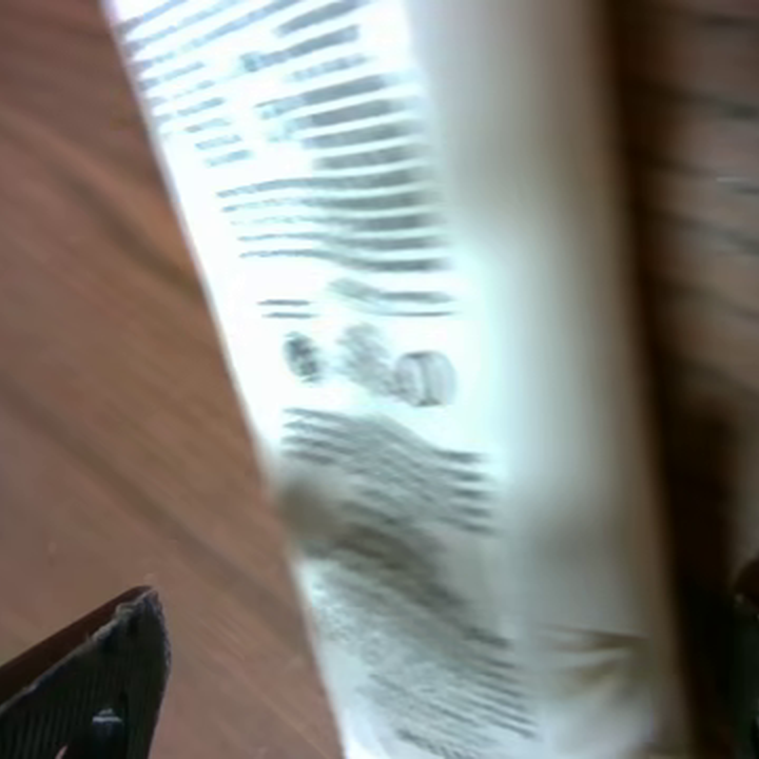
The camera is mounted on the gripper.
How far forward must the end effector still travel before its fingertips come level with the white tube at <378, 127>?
0.009 m.
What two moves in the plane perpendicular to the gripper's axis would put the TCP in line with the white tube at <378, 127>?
0.007 m left; 0.065 m up.
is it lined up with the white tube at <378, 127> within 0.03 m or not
No
